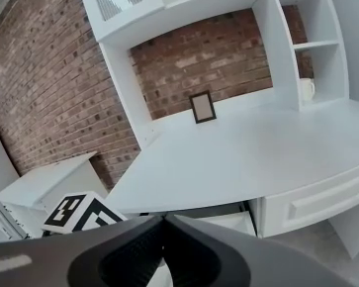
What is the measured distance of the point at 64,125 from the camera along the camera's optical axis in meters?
0.998

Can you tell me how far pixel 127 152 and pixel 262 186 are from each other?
3.056ft

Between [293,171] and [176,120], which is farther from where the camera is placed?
[176,120]

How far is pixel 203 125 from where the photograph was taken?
0.728m

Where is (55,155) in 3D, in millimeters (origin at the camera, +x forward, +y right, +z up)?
(1142, -1167, -122)

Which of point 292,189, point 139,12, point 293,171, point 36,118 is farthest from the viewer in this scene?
point 36,118

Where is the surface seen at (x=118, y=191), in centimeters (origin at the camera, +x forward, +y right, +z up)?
(40.2, -17.7, -14.2)

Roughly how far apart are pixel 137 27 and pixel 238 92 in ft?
1.993

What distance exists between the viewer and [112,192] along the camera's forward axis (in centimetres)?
40.6

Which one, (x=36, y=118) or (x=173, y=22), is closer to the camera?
(x=173, y=22)

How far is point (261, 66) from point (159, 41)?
1.888ft

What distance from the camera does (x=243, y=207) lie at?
439mm

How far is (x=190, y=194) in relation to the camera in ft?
1.027

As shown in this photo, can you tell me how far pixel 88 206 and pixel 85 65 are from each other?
102.3 centimetres

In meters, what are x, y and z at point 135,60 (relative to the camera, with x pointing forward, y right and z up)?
(0.775, -0.245, 0.481)

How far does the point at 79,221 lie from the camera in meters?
0.126

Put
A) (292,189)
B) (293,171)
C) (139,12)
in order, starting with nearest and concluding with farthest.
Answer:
(292,189) → (293,171) → (139,12)

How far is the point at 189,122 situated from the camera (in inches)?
31.61

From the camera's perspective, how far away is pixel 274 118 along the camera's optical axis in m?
0.536

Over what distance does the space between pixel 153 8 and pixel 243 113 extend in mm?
589

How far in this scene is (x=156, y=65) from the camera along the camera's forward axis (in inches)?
30.74

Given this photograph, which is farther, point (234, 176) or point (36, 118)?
point (36, 118)

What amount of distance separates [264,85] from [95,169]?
1.362 meters
